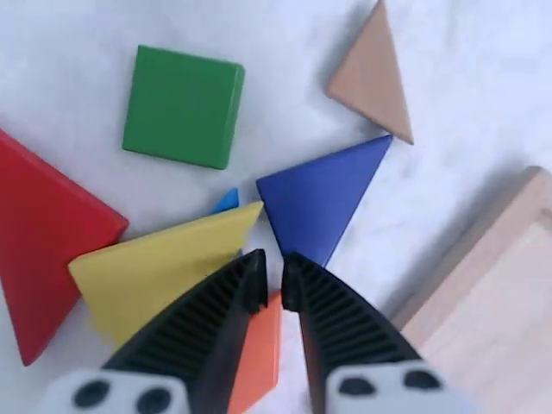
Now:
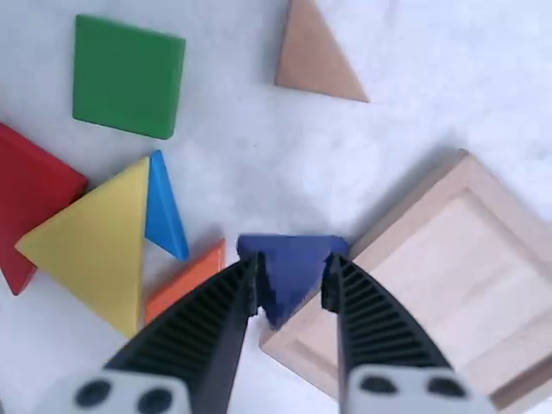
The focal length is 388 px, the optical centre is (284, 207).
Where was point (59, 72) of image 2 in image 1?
[112, 107]
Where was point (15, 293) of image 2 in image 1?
[27, 363]
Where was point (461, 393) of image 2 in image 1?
on the gripper
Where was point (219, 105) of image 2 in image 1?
[272, 135]
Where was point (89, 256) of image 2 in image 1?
[123, 305]
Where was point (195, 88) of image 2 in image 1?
[248, 118]
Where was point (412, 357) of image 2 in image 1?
on the gripper
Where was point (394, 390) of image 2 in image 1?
on the gripper
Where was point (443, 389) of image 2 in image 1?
on the gripper
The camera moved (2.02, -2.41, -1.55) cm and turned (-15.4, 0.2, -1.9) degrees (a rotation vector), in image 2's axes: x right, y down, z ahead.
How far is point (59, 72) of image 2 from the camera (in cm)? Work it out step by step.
Match in image 1: (112, 107)
Lens distortion: small
Without the rotation = (112, 107) rotated by (15.4, -0.2, 1.9) degrees = (95, -23)
Parallax in y = -23 - 72 = -95 px
Pixels from centre = -23 - 207 = -230 px
Depth = (focal length × move down - pixels from centre × move ahead) / parallax = (388 × (-2.41) - (-230) × (-1.55)) / (-95) = (-935.08 - 356.5) / (-95) = -1291.58 / (-95) = 13.6 cm
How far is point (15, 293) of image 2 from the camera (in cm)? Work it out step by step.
Match in image 1: (27, 363)
Lens distortion: small
Without the rotation = (27, 363) rotated by (15.4, -0.2, 1.9) degrees = (38, 244)
Parallax in y = 244 - 293 = -49 px
Pixels from centre = 244 - 207 = 37 px
Depth = (focal length × move down - pixels from centre × move ahead) / parallax = (388 × (-2.41) - 37 × (-1.55)) / (-49) = (-935.08 - (-57.35)) / (-49) = -877.73 / (-49) = 17.9 cm
